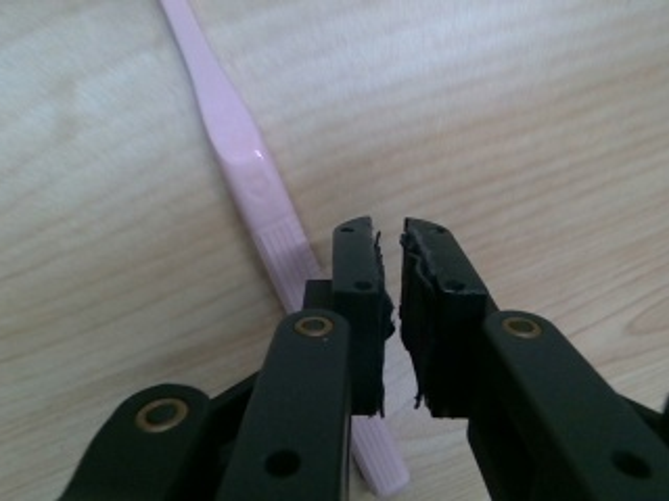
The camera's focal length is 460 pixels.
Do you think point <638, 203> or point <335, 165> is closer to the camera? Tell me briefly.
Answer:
Point <335, 165>, I think.
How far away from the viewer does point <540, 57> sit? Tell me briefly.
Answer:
About 13.0 cm from the camera.
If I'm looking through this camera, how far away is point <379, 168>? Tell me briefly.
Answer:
12.3 cm from the camera.
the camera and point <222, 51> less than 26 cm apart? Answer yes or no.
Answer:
yes
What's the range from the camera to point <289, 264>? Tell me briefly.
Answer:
About 11.7 cm from the camera.
